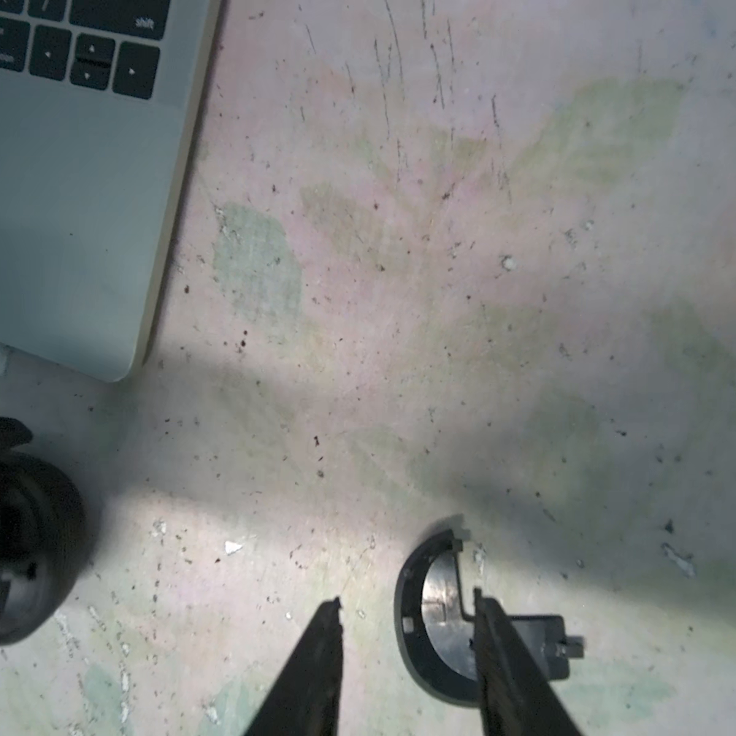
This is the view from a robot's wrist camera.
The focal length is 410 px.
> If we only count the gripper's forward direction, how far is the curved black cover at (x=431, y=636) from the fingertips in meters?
~0.027 meters
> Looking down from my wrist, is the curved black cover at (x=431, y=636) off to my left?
No
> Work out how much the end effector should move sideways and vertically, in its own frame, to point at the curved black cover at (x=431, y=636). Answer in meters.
Right by 0.010 meters and down by 0.047 meters
